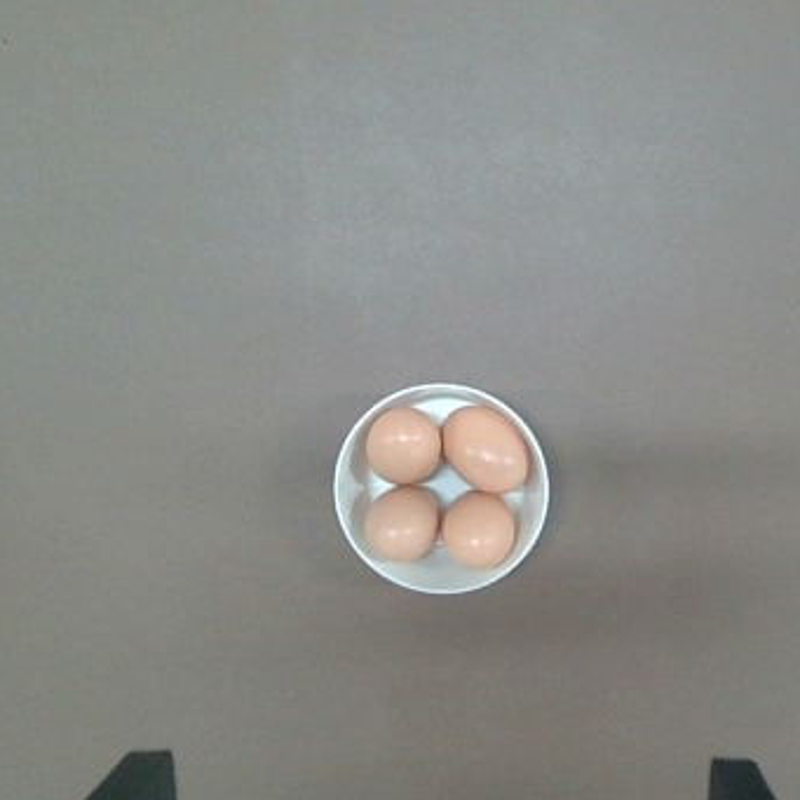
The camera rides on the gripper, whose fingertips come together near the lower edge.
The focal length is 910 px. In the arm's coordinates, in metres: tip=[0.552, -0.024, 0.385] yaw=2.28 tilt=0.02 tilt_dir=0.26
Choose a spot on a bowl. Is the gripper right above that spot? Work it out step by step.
Bowl: pixel (360, 486)
Where the gripper would land: (490, 474)
Offset right in the image ≈ -0.075 m
Offset up in the image ≈ -0.009 m
Image right, in the arm's axes = (cos(yaw), sin(yaw)) = (cos(2.28), sin(2.28)) = (-0.651, 0.759)
Image up, in the arm's axes = (-sin(yaw), cos(yaw)) = (-0.759, -0.651)
Move = offset right * image right + offset up * image up = -0.075 * (-0.651, 0.759) + (-0.009) * (-0.759, -0.651) = (0.056, -0.051) m
Goal = tip + move = (0.552, -0.024) + (0.056, -0.051) = (0.608, -0.075) m
Distance to move = sqrt(0.056^2 + (-0.051)^2) = 0.076 m
Lined up (within 0.02 m)? 0.076 >= 0.02, so no
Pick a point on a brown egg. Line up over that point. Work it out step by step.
Brown egg: pixel (482, 521)
Where the gripper would land: (490, 474)
Offset right in the image ≈ -0.005 m
Offset up in the image ≈ -0.026 m
Image right, in the arm's axes = (cos(yaw), sin(yaw)) = (cos(2.28), sin(2.28)) = (-0.651, 0.759)
Image up, in the arm's axes = (-sin(yaw), cos(yaw)) = (-0.759, -0.651)
Move = offset right * image right + offset up * image up = -0.005 * (-0.651, 0.759) + (-0.026) * (-0.759, -0.651) = (0.023, 0.013) m
Goal = tip + move = (0.552, -0.024) + (0.023, 0.013) = (0.575, -0.011) m
Distance to move = sqrt(0.023^2 + 0.013^2) = 0.026 m
Lined up already (within 0.02 m)? 0.026 >= 0.02, so no
